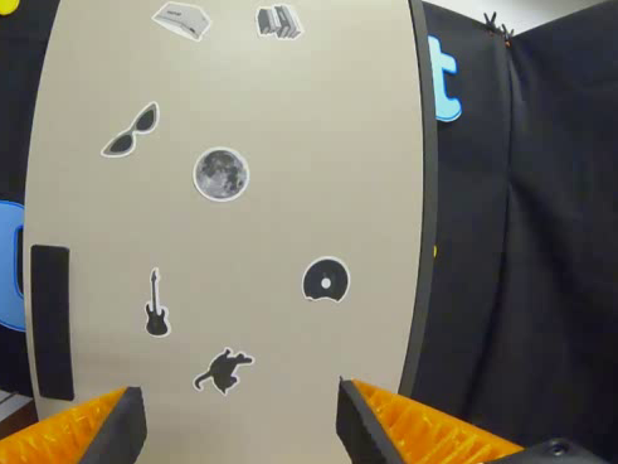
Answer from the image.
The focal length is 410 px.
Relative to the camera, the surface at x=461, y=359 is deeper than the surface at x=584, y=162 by 7.3 inches.
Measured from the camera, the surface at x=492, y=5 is 44.1 inches away.
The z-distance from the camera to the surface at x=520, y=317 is 38.1 inches.
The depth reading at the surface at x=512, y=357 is 37.8 inches.
